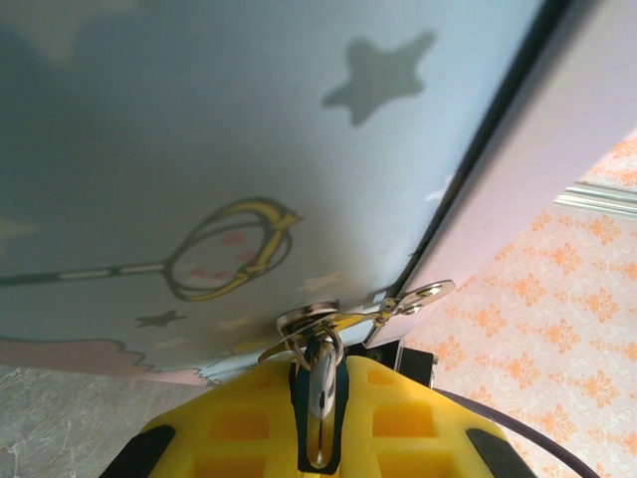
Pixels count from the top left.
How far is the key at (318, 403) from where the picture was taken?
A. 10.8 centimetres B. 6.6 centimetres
B. 6.6 centimetres
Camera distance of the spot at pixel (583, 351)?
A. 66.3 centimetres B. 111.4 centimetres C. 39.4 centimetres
A. 66.3 centimetres
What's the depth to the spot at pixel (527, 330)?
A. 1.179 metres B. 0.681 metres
B. 0.681 metres
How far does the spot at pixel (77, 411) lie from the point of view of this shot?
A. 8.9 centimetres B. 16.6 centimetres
B. 16.6 centimetres
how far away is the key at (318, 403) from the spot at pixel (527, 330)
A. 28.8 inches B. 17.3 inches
A. 28.8 inches
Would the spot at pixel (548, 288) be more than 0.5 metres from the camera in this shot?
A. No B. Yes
B. Yes
